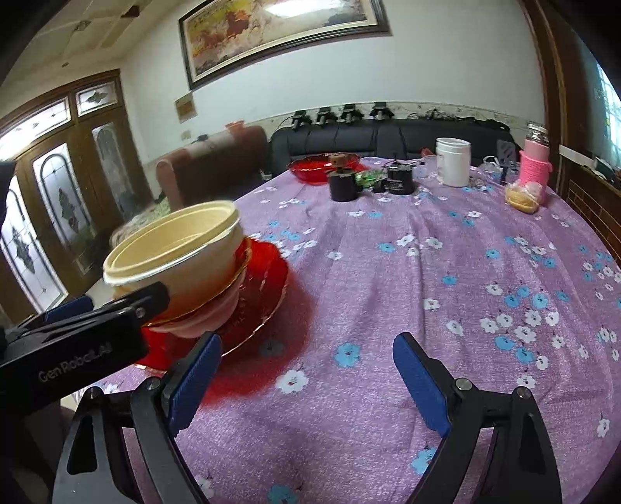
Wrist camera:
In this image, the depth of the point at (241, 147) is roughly 60.9 inches.
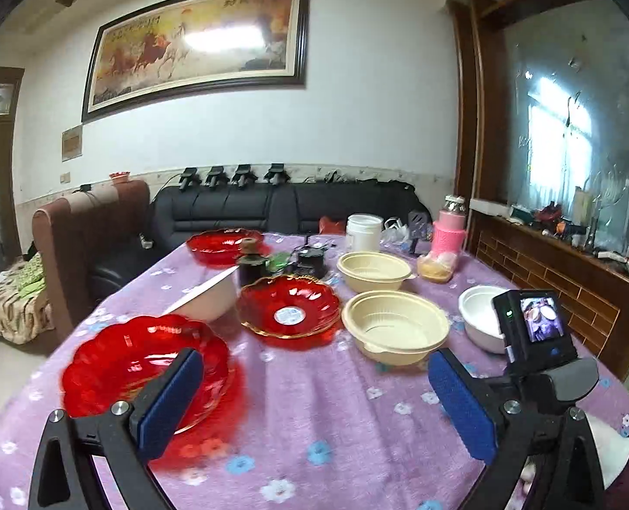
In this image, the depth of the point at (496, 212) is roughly 47.2 inches.
